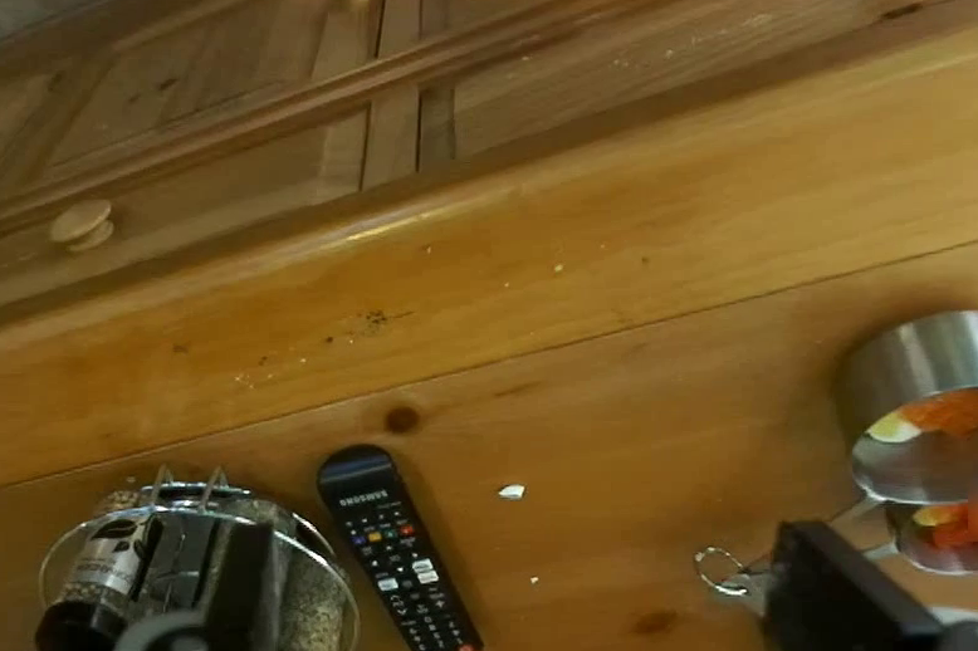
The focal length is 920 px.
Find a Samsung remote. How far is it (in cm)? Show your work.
Pixel: (400, 552)
Edge pixels: (364, 572), (432, 539)
Apparent size = √((432 - 364)² + (572 - 539)²) = 76 px
Physical size ≈ 4.3 cm
Depth = focal length · physical size / apparent size = 920 · 4.3 / 76 = 52.1 cm
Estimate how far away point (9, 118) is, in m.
0.861
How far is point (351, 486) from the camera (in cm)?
46.8
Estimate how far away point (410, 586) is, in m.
0.512
